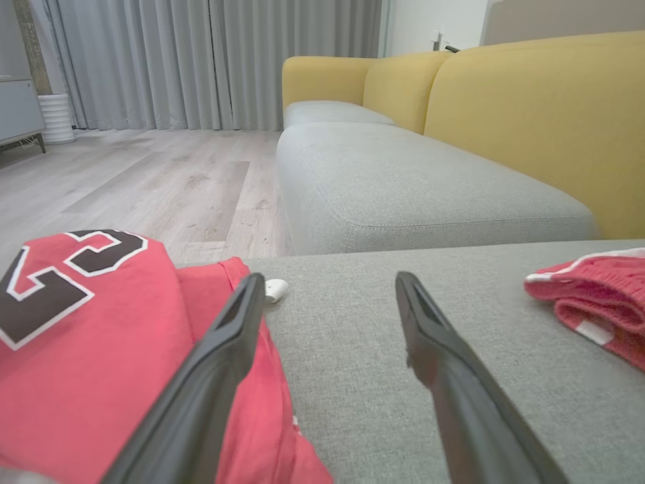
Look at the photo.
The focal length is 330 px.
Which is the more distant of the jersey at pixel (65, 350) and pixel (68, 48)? Probably pixel (68, 48).
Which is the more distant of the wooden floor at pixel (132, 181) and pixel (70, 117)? Probably pixel (70, 117).
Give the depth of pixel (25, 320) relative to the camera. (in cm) 15.0 centimetres from the camera.
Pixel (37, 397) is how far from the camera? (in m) The depth is 0.133 metres.
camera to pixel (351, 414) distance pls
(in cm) 17.0 centimetres from the camera.
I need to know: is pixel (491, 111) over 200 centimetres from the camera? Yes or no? No
